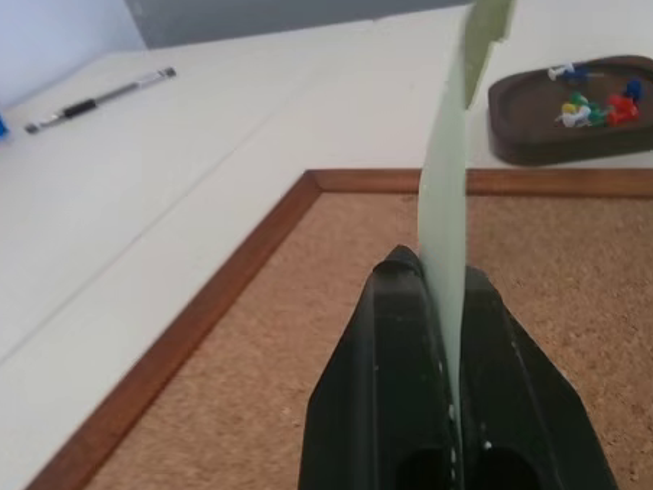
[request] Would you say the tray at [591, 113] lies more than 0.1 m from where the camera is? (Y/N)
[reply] Y
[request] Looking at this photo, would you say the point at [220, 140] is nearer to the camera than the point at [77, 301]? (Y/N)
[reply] N
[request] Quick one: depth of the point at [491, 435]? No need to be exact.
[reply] The depth is 0.06 m.
